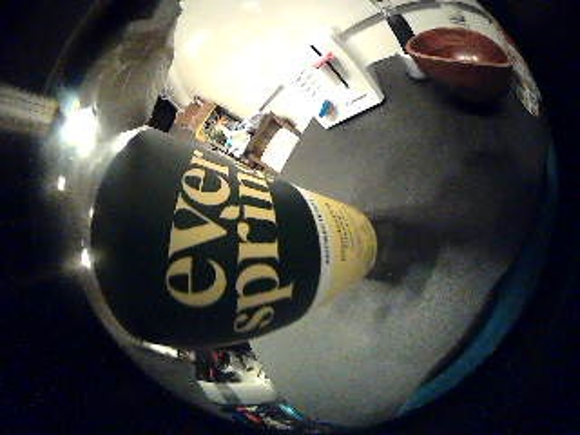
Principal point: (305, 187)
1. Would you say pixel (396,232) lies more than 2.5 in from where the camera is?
yep
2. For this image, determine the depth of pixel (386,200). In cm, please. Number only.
15.6
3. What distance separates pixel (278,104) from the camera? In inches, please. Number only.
36.9
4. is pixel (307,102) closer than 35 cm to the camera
yep
